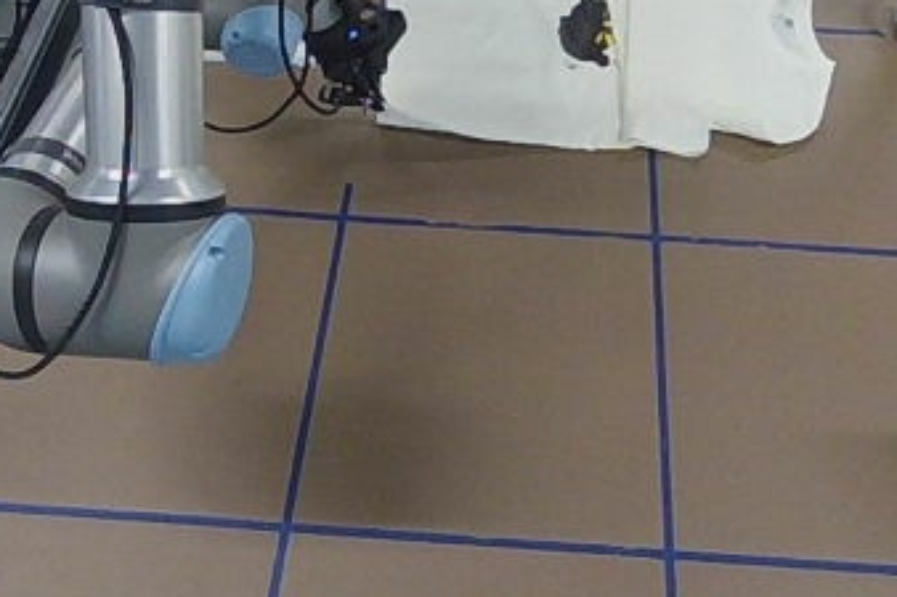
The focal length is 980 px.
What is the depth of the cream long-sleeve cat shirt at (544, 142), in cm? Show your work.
Opposite edges: (383, 126), (704, 157)
Physical size ≈ 43.4 cm
Size in pixels = √((704 - 383)² + (157 - 126)²) = 322 px
Depth = focal length · physical size / size in pixels = 980 · 43.4 / 322 = 132.1 cm
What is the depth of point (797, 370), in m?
1.138
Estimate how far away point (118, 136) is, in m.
0.691
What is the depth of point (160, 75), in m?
0.693
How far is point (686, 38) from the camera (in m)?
1.454
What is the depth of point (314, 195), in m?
1.280
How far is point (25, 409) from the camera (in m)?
1.104
